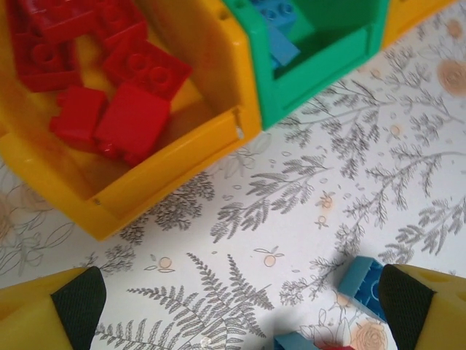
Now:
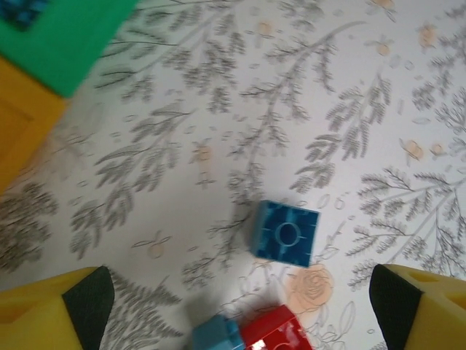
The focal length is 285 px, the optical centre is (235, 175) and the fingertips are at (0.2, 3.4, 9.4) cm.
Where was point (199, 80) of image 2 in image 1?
[341, 148]
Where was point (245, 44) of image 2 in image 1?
[379, 135]
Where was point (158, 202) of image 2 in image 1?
[283, 224]
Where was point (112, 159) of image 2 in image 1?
[264, 178]
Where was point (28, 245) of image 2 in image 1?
[183, 215]
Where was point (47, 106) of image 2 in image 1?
[254, 131]
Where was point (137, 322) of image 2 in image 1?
[236, 311]
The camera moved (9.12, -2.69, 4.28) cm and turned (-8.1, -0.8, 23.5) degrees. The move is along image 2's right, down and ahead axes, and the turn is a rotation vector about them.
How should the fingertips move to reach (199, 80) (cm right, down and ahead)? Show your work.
In image 1: (341, 148)
Lens distortion: small
Corrected for the turn = (341, 148) rotated by (8.1, 0.8, -23.5) degrees = (320, 64)
Shift in x = 320 - 199 = 121 px
Pixels from centre = 320 - 235 = 85 px
Depth = (focal length * move right - pixels from centre * move ahead) / shift = (285 * 9.12 - 85 * 4.28) / 121 = (2599.2 - 363.8) / 121 = 2235.4 / 121 = 18.5 cm
Right of the camera = (x - centre x) * depth / focal length = (199 - 235) * 18.5 / 285 = -2.3 cm
Down from the camera = (y - centre y) * depth / focal length = (80 - 175) * 18.5 / 285 = -6.2 cm
From the fingertips = (right, down, depth) - fingertips = (-2.3, -6.2, 18.5) - (0.2, 3.4, 9.4) = (-2.5, -9.6, 9.1) cm
Between the fingers? no
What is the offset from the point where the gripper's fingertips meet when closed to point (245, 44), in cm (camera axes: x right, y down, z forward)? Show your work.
In image 1: (379, 135)
Lens distortion: small
Corrected for the turn = (379, 135) rotated by (8.1, 0.8, -23.5) degrees = (353, 35)
Shift in x = 353 - 245 = 108 px
Pixels from centre = 353 - 235 = 118 px
Depth = (focal length * move right - pixels from centre * move ahead) / shift = (285 * 9.12 - 118 * 4.28) / 108 = (2599.2 - 505.04) / 108 = 2094.16 / 108 = 19.4 cm
Right of the camera = (x - centre x) * depth / focal length = (245 - 235) * 19.4 / 285 = 0.7 cm
Down from the camera = (y - centre y) * depth / focal length = (44 - 175) * 19.4 / 285 = -8.9 cm
From the fingertips = (right, down, depth) - fingertips = (0.7, -8.9, 19.4) - (0.2, 3.4, 9.4) = (0.5, -12.3, 10.0) cm
Between the fingers? no
